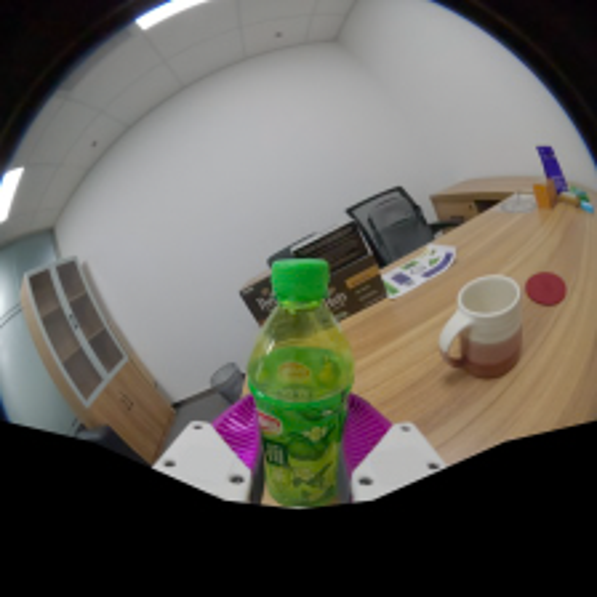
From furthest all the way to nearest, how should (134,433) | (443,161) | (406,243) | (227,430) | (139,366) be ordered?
(139,366) > (443,161) > (134,433) > (406,243) > (227,430)

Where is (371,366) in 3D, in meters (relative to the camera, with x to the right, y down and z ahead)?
(0.099, 0.095, 0.300)

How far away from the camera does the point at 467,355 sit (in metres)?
0.19

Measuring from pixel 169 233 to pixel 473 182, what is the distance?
7.149 feet

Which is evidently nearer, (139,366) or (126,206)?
(126,206)

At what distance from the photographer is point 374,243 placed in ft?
3.96

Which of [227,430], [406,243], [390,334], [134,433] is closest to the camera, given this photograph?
[227,430]

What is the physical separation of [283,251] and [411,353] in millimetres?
1229

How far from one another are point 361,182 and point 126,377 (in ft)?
8.23

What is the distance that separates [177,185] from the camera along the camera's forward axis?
1.43 m

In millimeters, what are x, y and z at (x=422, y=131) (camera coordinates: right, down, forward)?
(1038, -1402, 1369)

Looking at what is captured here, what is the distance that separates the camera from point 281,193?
5.006 feet

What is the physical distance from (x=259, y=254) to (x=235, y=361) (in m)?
0.91

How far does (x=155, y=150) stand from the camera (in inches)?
51.64

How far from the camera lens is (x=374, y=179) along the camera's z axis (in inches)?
60.18

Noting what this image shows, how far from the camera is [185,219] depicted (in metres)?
1.51

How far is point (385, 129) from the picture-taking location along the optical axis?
140.0 centimetres

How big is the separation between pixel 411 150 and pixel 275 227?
130.3 cm

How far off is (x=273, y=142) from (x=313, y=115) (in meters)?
0.39

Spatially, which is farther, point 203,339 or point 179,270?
point 203,339

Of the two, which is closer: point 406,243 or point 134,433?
point 406,243

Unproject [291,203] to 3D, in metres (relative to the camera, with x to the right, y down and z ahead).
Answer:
(-0.058, -0.658, 1.552)

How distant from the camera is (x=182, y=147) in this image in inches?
52.87
